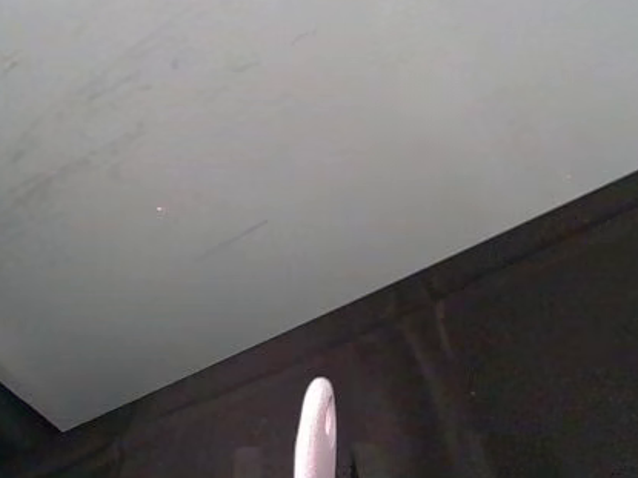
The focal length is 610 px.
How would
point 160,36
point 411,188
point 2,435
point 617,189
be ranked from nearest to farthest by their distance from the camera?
point 617,189, point 160,36, point 411,188, point 2,435

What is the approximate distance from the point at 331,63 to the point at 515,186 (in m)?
0.290

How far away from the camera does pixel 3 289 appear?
833 mm

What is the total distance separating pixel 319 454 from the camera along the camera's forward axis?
146 millimetres

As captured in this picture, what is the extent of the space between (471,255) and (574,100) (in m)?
0.386

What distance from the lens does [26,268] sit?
81.5 centimetres

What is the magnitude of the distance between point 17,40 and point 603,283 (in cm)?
62.7

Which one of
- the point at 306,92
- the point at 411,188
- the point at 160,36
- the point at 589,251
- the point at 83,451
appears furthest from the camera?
the point at 411,188

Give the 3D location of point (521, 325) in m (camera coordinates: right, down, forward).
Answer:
(0.125, 0.053, 0.385)

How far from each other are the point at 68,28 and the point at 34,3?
0.137 feet

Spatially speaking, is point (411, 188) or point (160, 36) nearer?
point (160, 36)

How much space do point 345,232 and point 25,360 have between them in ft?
1.774

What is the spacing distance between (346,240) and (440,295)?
1.292ft

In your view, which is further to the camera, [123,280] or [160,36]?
[123,280]

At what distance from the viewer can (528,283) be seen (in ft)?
1.327

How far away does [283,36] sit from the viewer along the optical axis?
67.0 centimetres

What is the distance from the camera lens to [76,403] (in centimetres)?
96.9

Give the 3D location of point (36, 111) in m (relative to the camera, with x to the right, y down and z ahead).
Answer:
(-0.337, -0.153, 0.696)

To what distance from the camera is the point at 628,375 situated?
32.8 cm

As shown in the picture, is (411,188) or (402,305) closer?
(402,305)

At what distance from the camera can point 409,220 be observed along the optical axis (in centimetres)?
81.3

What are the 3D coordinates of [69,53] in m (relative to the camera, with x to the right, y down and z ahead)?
(-0.281, -0.210, 0.662)

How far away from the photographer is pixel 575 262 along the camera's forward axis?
0.397 m
